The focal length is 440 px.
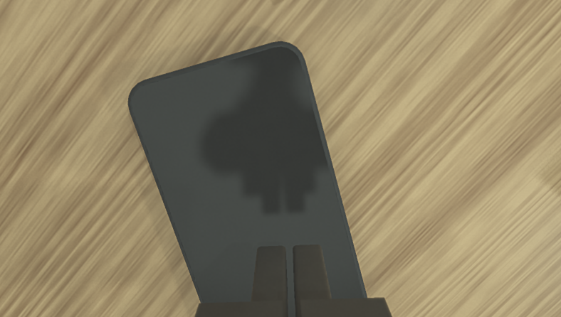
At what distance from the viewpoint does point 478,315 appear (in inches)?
8.00

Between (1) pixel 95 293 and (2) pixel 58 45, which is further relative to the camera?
(1) pixel 95 293

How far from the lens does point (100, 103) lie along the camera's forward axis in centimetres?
17.3

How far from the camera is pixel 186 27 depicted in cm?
16.7

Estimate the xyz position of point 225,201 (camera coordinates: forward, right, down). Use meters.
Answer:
(0.177, -0.022, 0.017)

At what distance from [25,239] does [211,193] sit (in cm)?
8.5

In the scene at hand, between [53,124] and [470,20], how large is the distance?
17.0 centimetres

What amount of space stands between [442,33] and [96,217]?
0.160 m

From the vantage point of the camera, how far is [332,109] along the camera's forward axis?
0.176 meters

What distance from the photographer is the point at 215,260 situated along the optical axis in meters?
0.183

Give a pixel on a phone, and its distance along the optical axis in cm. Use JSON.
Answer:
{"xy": [245, 170], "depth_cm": 17.3}

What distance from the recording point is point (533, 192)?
18.8 centimetres

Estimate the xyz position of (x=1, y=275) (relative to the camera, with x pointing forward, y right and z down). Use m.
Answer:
(0.191, -0.123, 0.051)

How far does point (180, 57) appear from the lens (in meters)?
0.170

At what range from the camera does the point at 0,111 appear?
17.3 centimetres

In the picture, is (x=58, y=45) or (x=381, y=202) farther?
(x=381, y=202)

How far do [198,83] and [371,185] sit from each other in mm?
83
